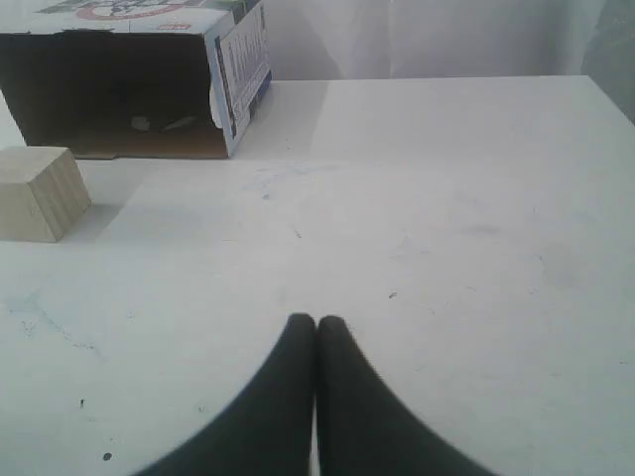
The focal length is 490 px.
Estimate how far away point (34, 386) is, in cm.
30.7
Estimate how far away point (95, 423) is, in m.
0.283
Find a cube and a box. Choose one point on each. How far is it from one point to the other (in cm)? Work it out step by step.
Cube: pixel (38, 192), depth ≈ 40.2 cm
Box: pixel (129, 89), depth ≈ 69.2 cm
Gap across the image ≈ 16.4 cm
Depth gap = 69.2 - 40.2 = 29.0 cm
Distance = √(gap across the image² + depth gap²) = √(16.4² + 29.0²) = 33.3 cm
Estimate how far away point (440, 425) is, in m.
0.268
